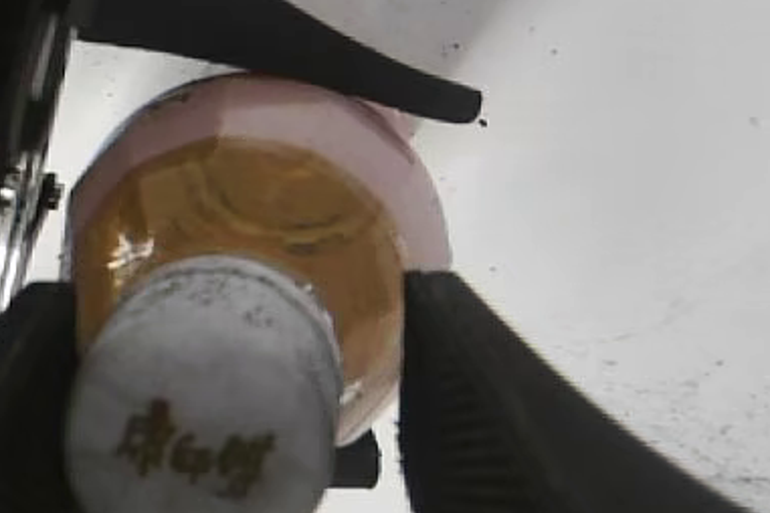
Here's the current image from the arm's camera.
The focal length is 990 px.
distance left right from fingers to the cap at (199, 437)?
Left by 0.5cm.
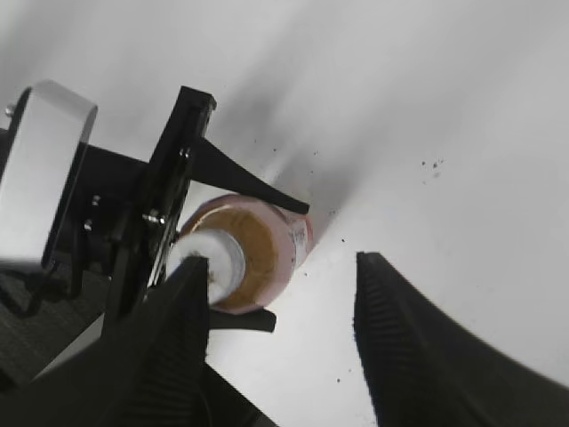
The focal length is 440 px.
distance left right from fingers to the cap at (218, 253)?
Left by 2.5cm.
